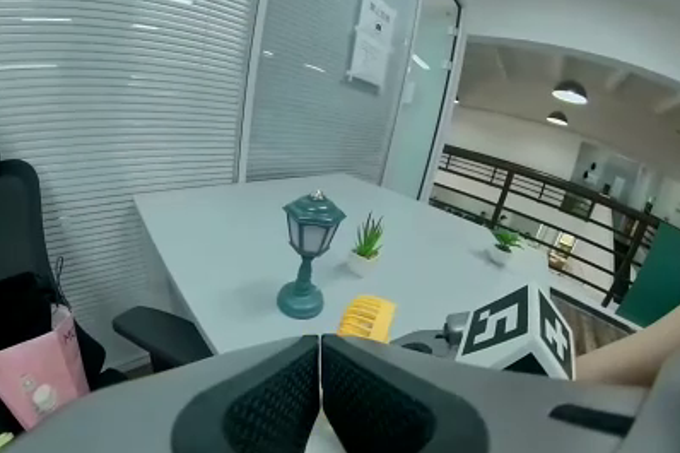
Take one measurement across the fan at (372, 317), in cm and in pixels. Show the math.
Physical size ≈ 3.9 cm
Endpoints: (343, 313), (392, 321)
Size in the image = √((392 − 343)² + (321 − 313)²) = 50 px
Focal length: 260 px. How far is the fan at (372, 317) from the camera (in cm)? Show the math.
Distance = focal length × physical size ÷ size in the image = 260 × 3.9 ÷ 50 = 20.3 cm
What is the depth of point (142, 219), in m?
0.574
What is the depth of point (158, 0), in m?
0.530
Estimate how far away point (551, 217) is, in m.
2.393
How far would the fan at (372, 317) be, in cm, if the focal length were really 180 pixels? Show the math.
Distance = focal length × physical size ÷ size in the image = 180 × 3.9 ÷ 50 = 14.0 cm
